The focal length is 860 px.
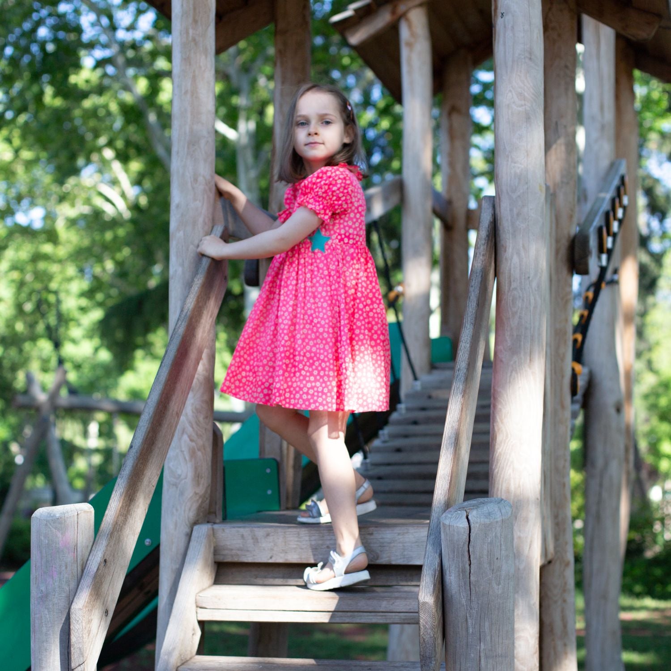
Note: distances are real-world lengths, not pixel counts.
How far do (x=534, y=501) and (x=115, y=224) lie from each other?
48.6 feet

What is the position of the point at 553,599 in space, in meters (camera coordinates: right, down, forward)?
(0.90, 1.10, 3.56)

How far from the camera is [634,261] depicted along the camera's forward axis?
6.20 m

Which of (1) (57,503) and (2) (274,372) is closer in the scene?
(2) (274,372)

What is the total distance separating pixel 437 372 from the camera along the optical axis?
498 cm

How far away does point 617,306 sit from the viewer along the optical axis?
549 centimetres

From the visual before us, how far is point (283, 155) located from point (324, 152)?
6.3 inches

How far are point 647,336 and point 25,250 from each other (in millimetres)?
13587

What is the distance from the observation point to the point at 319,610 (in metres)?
2.53

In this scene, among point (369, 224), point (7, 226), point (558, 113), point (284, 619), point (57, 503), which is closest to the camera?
point (284, 619)

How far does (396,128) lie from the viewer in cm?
1130

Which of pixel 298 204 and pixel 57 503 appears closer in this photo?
pixel 298 204

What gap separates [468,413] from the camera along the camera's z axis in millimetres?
2436

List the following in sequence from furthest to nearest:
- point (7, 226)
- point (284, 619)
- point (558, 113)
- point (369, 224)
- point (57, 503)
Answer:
point (7, 226) → point (57, 503) → point (369, 224) → point (558, 113) → point (284, 619)

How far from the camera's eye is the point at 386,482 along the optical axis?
4012 mm

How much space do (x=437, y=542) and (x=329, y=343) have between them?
3.08 feet

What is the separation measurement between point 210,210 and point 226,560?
1212 millimetres

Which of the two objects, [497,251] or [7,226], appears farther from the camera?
[7,226]

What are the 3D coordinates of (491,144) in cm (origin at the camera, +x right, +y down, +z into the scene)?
(233, -285, 1283)

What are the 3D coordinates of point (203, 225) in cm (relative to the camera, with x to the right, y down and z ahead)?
(-47, -39, 303)

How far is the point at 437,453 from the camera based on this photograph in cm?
419

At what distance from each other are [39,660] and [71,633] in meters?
0.11

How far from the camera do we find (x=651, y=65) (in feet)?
19.4
